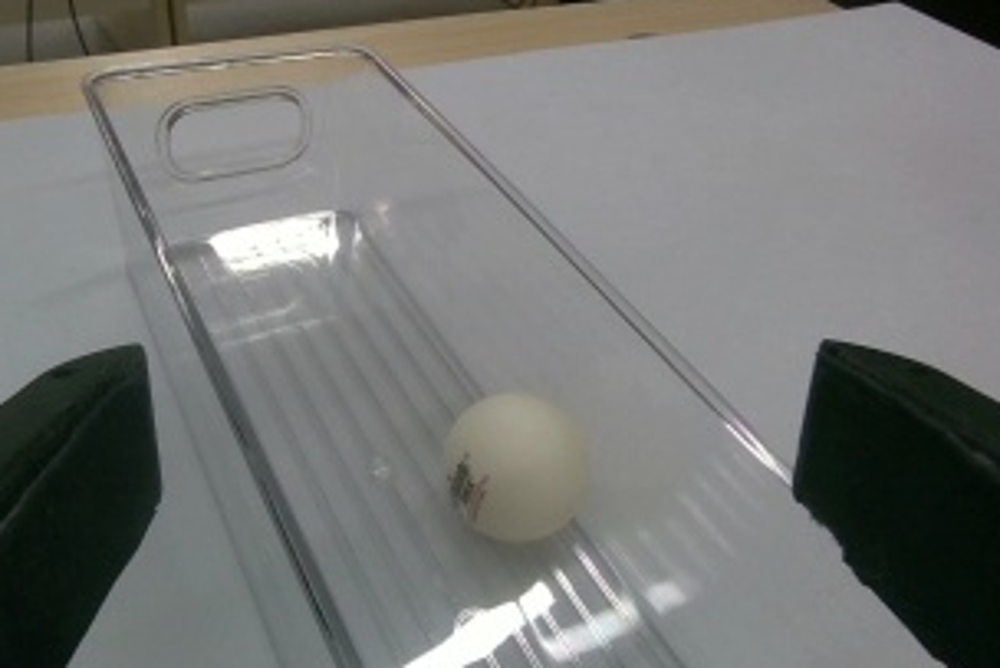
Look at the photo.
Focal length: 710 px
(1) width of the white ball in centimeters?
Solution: 3.5 cm
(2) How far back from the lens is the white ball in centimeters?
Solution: 18.1 cm
